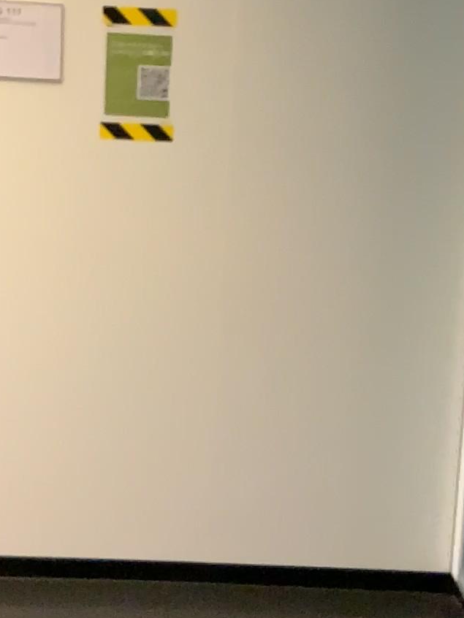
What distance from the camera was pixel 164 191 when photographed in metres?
3.35

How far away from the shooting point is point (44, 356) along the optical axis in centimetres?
344

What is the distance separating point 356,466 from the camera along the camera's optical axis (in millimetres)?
3547

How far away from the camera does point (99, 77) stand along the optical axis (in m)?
3.27

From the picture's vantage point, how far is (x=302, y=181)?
3.35 meters

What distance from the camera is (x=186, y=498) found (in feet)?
11.7

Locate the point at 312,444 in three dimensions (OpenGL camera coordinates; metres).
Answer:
(0.24, -0.40, -3.53)

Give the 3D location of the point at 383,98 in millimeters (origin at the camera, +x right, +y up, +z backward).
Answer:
(433, 597, -3302)

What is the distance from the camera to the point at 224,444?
352 centimetres

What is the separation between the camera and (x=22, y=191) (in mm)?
3331

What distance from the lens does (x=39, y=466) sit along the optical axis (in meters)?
3.51
